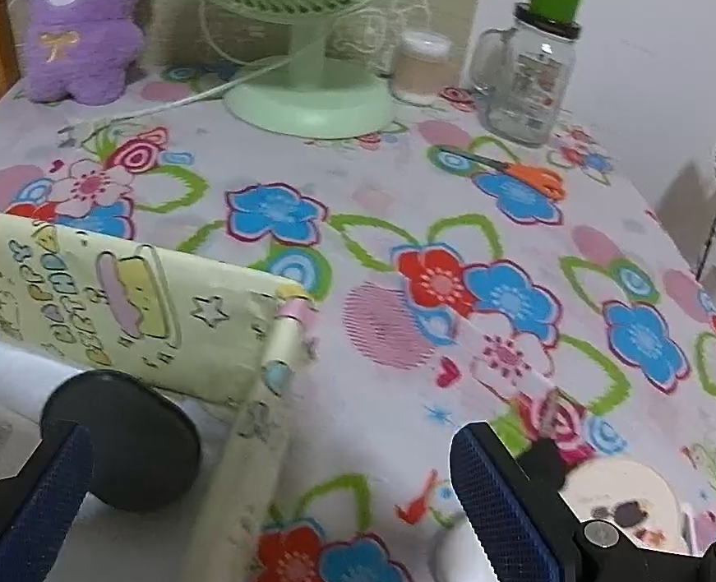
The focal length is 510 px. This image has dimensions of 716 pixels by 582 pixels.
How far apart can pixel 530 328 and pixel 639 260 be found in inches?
6.64

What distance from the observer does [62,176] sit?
349mm

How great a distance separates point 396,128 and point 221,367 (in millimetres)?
352

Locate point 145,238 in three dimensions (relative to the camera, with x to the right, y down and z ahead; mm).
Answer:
(-138, -35, 310)

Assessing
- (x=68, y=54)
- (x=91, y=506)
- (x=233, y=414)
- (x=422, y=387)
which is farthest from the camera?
(x=68, y=54)

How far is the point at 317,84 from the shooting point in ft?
1.545

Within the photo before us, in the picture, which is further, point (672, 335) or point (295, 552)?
point (672, 335)

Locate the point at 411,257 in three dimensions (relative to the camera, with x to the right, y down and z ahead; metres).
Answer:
(0.037, -0.022, 0.344)

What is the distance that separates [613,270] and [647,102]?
1.411 feet

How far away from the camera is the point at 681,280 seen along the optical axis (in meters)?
0.394

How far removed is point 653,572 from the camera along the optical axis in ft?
0.217

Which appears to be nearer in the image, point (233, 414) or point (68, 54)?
point (233, 414)

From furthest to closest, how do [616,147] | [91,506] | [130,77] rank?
[616,147] → [130,77] → [91,506]

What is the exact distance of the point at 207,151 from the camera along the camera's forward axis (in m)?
0.401

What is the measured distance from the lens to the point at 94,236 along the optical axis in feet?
0.558

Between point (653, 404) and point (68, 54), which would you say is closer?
point (653, 404)

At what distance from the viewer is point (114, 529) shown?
0.585 feet

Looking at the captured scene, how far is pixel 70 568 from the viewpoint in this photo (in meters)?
0.161

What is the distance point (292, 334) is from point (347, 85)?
395 mm

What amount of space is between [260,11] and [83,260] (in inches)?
10.94

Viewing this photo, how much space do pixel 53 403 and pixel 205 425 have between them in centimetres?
7.0

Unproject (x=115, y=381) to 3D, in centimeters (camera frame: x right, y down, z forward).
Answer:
(-10.4, 4.0, 19.9)

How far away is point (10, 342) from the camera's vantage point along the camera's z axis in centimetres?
21.2
